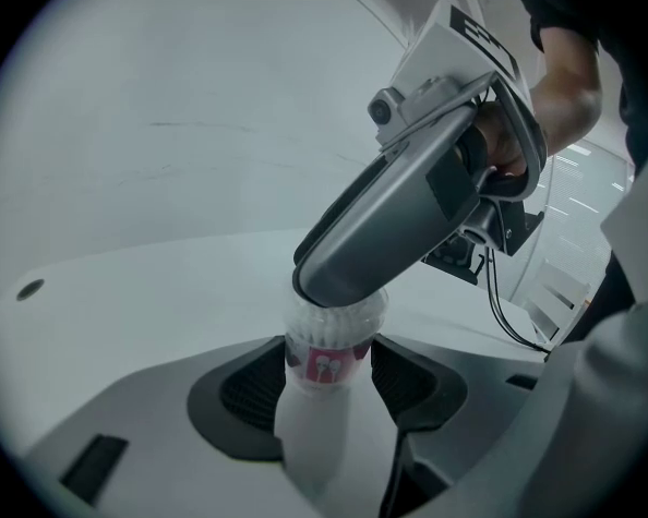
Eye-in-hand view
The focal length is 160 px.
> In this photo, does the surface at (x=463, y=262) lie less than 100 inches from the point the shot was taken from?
yes
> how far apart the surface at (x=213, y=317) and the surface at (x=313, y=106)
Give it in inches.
roughly 31.5 inches
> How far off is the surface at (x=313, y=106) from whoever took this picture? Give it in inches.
roughly 21.1 inches
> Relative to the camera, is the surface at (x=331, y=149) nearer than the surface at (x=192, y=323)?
no
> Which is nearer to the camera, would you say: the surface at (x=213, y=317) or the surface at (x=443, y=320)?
the surface at (x=213, y=317)
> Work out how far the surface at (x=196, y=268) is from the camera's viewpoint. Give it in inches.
roughly 8.9 inches
